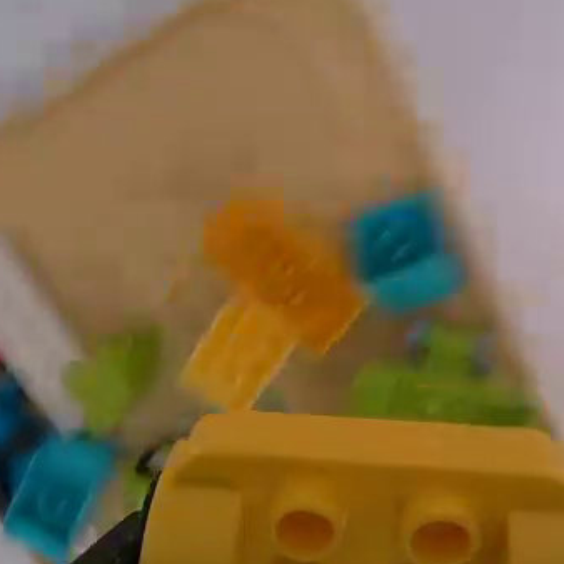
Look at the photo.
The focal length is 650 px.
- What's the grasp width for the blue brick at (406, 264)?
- approximately 1.4 in
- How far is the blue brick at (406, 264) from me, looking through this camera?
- approximately 9.4 in
